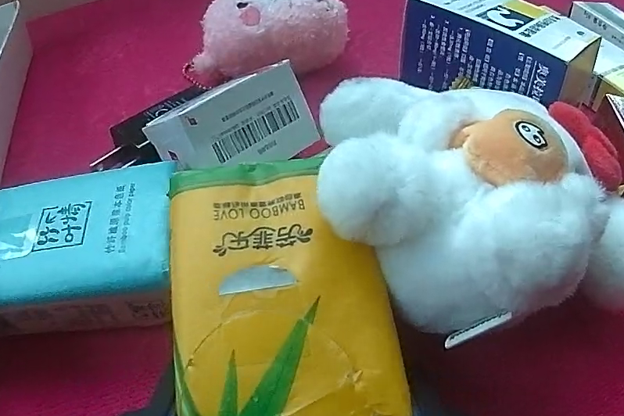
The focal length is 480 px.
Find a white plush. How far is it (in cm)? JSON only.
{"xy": [481, 191], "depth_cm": 9.9}
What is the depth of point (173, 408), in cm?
9.7
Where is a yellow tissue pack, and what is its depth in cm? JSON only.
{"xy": [281, 301], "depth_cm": 10.5}
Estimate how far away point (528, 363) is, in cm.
12.8
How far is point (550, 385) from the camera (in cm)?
12.2
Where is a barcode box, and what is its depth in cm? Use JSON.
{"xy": [238, 113], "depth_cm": 15.4}
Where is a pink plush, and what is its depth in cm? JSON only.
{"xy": [277, 27], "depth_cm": 20.4}
